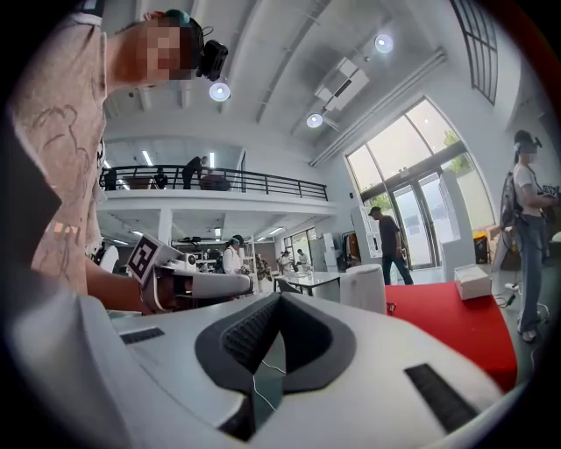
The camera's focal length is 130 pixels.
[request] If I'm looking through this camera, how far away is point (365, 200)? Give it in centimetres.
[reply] Around 372.0 centimetres.
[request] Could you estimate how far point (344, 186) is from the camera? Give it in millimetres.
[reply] About 4000 millimetres.
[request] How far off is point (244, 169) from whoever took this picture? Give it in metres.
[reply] Roughly 3.832 metres from the viewpoint.
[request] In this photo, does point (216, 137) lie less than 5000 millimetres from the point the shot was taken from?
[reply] yes
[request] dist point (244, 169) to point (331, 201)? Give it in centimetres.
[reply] The distance is about 307.9 centimetres.
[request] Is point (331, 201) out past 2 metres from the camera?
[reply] yes
